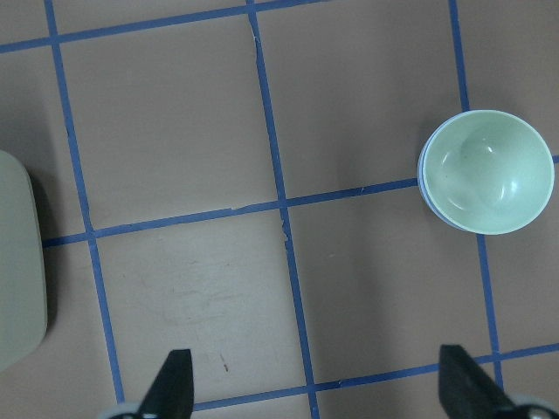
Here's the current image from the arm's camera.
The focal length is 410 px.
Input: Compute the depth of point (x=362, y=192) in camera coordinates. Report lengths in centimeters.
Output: 50.1 cm
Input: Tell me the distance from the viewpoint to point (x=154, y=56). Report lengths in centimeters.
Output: 47.5 cm
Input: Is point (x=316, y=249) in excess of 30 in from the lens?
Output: No
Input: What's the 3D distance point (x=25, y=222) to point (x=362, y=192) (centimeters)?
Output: 38.9 cm
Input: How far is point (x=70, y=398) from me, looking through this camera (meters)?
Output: 0.529 m
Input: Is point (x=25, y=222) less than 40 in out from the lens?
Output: Yes
